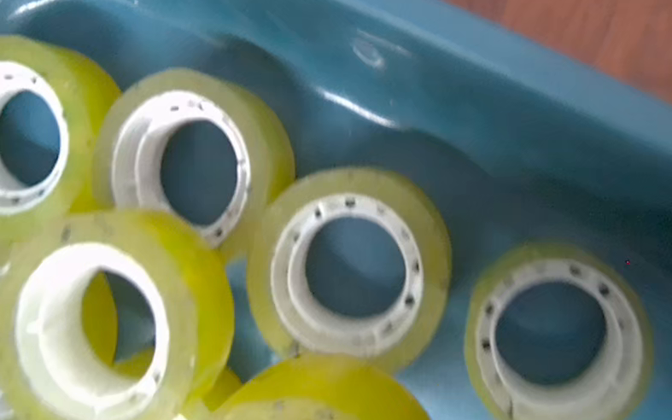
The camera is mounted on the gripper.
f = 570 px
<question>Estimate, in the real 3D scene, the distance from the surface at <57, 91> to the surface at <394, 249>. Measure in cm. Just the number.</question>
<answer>8.8</answer>
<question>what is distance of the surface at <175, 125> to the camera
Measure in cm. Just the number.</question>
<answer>15.2</answer>
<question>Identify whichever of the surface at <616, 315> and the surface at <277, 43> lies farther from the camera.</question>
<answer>surface at <277, 43></answer>
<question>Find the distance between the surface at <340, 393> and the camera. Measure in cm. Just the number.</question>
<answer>8.9</answer>
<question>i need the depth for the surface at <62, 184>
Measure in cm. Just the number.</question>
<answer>15.0</answer>
